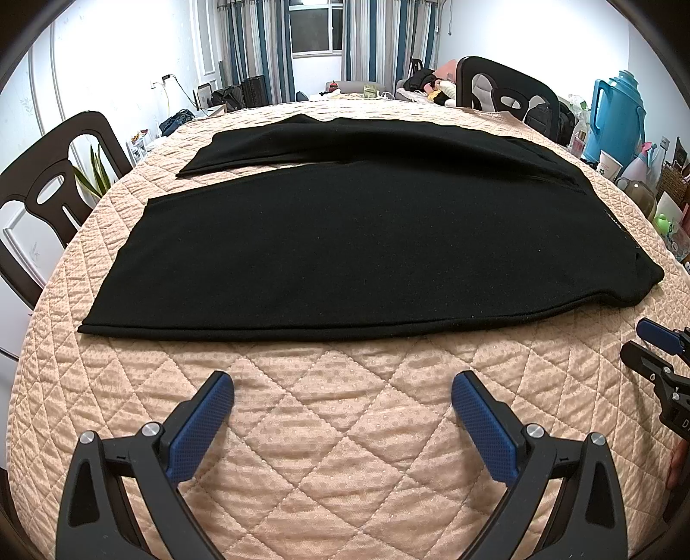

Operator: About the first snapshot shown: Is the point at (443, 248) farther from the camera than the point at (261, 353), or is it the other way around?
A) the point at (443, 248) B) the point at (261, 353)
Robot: A
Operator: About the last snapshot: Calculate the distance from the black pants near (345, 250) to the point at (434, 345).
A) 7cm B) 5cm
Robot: A
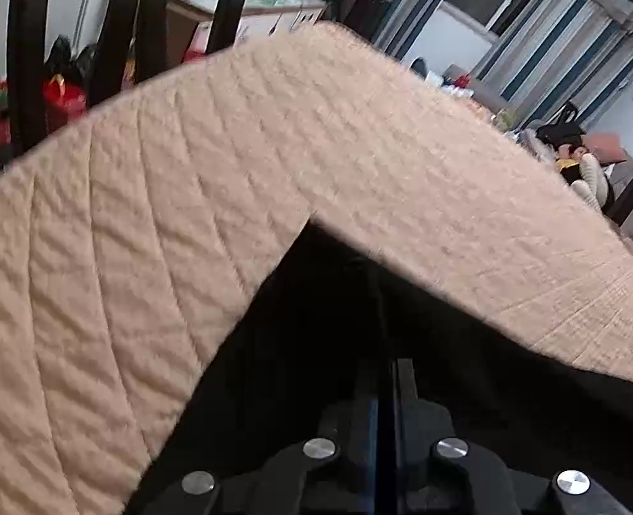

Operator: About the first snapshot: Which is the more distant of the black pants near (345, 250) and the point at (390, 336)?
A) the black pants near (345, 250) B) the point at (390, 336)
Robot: A
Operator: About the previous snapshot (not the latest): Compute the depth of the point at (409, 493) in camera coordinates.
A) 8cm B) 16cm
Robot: A
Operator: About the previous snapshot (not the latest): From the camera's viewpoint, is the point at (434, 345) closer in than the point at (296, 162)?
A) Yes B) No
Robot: A
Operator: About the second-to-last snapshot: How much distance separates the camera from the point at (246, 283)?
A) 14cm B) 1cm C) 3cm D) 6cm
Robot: A
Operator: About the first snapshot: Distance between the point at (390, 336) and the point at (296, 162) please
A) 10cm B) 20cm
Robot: B
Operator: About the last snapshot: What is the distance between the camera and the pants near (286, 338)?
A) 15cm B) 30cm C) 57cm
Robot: A
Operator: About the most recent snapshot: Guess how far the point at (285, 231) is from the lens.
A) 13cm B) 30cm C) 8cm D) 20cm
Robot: D
